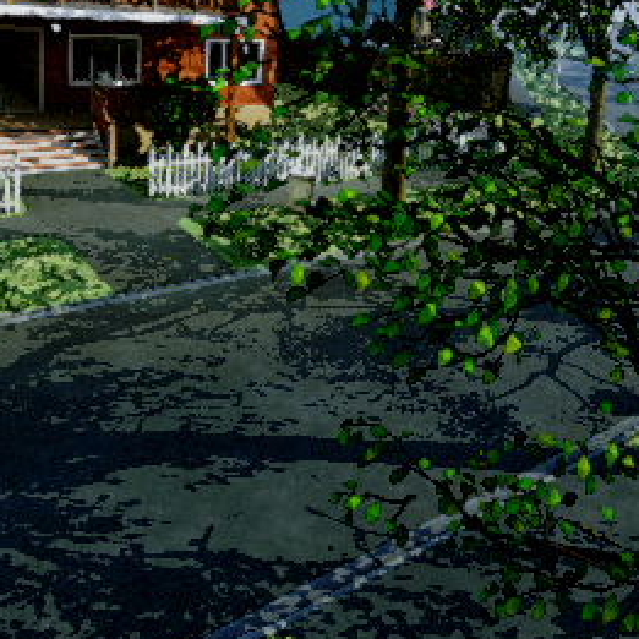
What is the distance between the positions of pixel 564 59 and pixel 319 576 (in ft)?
209

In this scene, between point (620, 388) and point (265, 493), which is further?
point (620, 388)

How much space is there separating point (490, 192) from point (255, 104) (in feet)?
75.5

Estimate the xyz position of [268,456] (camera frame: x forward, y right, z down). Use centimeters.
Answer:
(967, -56, 150)

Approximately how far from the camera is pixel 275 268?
2101mm

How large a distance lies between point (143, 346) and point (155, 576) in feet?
14.8

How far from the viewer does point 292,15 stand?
40.1m

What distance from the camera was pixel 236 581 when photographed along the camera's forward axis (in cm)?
795

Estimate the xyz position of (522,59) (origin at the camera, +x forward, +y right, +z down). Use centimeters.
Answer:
(5857, 1618, -2072)

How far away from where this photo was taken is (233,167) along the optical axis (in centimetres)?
2045

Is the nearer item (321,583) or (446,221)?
(446,221)

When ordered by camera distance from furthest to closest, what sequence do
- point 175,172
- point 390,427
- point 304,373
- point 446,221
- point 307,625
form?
point 175,172
point 304,373
point 390,427
point 307,625
point 446,221

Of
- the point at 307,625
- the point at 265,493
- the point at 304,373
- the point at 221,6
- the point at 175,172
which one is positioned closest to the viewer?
the point at 307,625

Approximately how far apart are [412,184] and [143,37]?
28.3 feet

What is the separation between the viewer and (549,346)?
12839 millimetres

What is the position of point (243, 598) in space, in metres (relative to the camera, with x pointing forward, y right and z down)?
(7.78, -0.65, 2.44)

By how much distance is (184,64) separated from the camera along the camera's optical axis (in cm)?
2248

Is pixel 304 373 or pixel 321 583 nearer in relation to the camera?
pixel 321 583

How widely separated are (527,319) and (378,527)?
6.23 meters

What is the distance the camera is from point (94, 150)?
19366 mm

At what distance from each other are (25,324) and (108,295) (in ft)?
4.97

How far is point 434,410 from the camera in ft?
35.6

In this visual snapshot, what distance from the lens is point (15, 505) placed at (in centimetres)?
867
